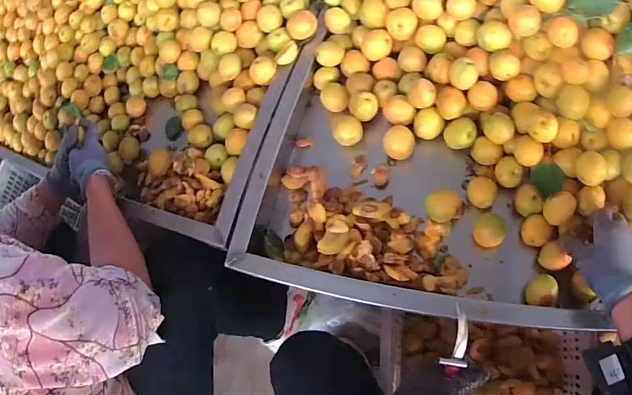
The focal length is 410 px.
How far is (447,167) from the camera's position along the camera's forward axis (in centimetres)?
59.0

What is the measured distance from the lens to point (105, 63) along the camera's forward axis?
2.583 ft

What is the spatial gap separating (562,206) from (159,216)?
0.562 m

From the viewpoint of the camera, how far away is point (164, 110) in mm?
742

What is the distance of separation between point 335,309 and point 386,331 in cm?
27.5

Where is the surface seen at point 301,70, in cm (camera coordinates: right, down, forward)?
(-2.8, -19.8, 62.3)

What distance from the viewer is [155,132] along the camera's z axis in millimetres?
730

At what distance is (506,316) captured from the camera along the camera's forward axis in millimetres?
431

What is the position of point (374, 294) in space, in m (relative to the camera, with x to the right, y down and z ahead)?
(0.066, 0.117, 0.477)

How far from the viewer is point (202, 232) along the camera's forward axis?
0.560m

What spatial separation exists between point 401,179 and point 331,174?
11.1cm

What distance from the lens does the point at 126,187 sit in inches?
26.33

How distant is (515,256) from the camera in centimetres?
49.4

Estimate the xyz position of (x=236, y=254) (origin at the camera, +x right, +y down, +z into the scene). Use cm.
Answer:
(-11.1, 7.8, 54.4)

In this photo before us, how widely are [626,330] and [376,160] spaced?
0.421 meters

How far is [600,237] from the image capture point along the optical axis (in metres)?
0.369
